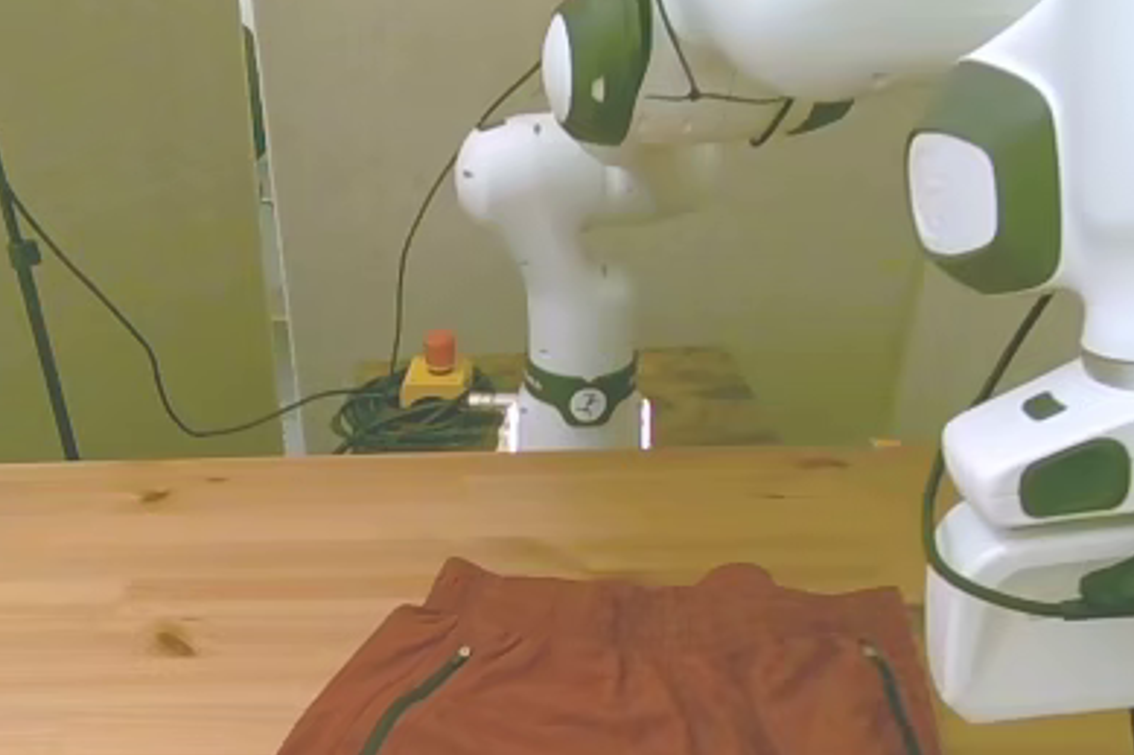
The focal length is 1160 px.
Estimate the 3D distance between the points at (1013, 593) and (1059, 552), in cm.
2.0
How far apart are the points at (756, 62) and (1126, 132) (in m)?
0.29
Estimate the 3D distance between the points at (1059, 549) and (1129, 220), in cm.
10.4
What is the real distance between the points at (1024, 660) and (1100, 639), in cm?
2.4
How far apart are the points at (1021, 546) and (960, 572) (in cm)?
2.0
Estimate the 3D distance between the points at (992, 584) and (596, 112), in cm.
46.1
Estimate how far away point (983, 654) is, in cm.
39.9
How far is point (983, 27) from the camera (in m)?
0.55
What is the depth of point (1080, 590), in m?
0.39
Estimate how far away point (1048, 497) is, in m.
0.36
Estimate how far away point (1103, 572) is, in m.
0.38
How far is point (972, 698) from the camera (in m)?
0.41
